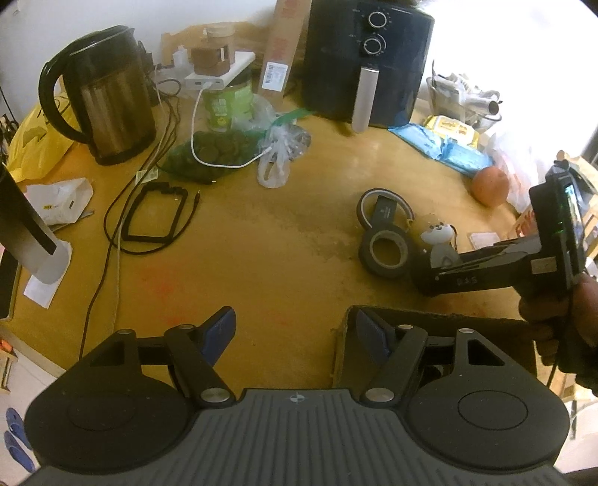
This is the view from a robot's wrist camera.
> What distance separates the cardboard box at (x=430, y=318) from the camera, in centimeters? Leave out the unit.
24.3
> If I drew a straight line from the surface at (x=513, y=289) to the cardboard box at (x=430, y=318), how long would it be, in centimeters? Leave out the unit.
24.2
> What distance is the surface at (x=124, y=212) from the camera at, in centimeters? Leave out the unit.
37.8
> Could you estimate how far the surface at (x=218, y=268) is from the camera, in centimeters? Leave out the unit.
34.0
> What's the camera depth reading for the surface at (x=203, y=134), in centimeters? Leave out the unit.
41.7
